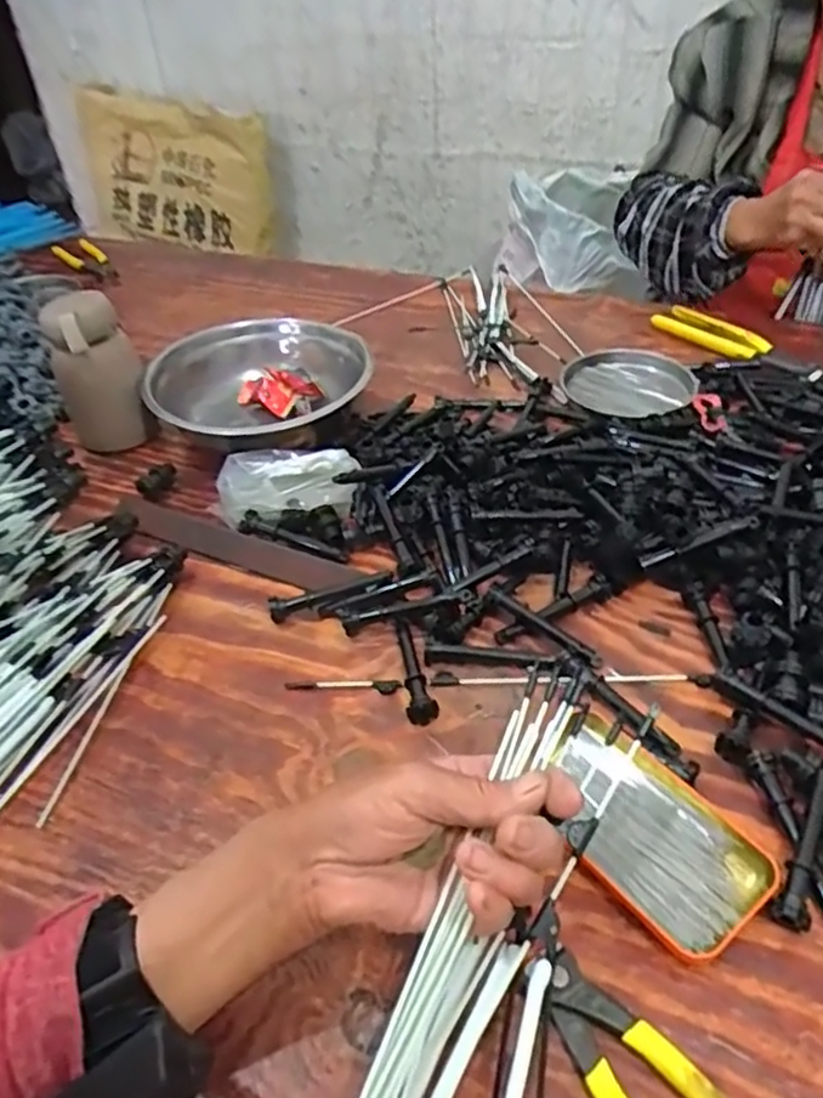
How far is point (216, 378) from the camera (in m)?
0.734
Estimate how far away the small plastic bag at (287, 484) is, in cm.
65.4
